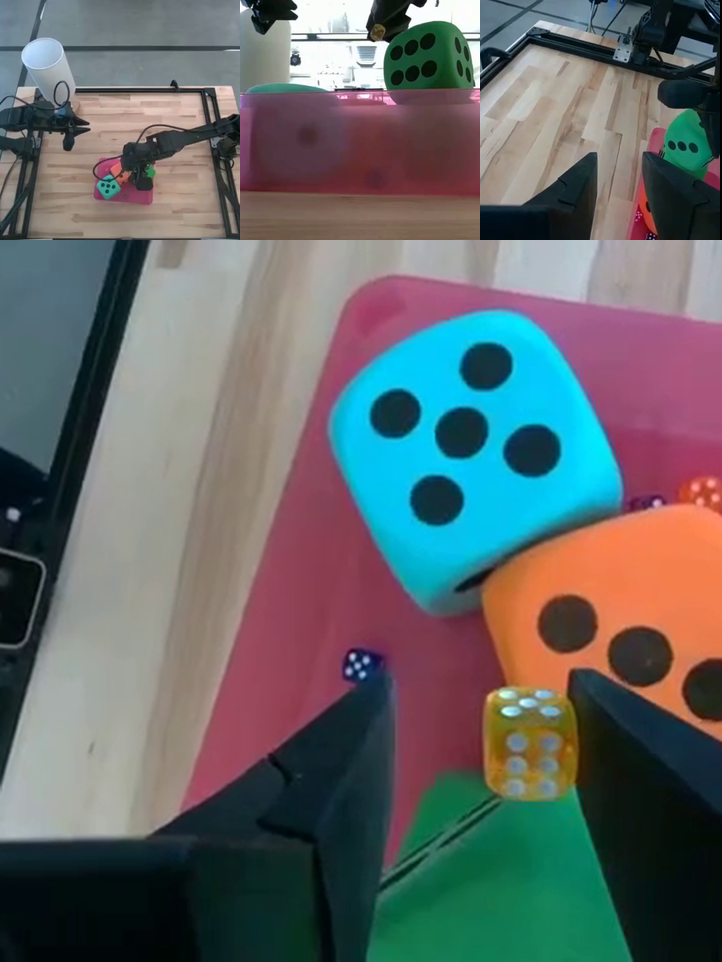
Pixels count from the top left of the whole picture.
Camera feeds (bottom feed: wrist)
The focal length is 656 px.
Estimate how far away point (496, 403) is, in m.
0.205
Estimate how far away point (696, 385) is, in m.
0.276
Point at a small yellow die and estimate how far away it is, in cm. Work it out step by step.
Pixel: (530, 740)
Edges: (530, 688), (530, 800)
Span in the image = 800 - 688 = 112 px
True span ≈ 1.7 cm
Distance = focal length × true span / span in the image = 656 × 1.7 / 112 = 10.0 cm
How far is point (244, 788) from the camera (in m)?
0.067
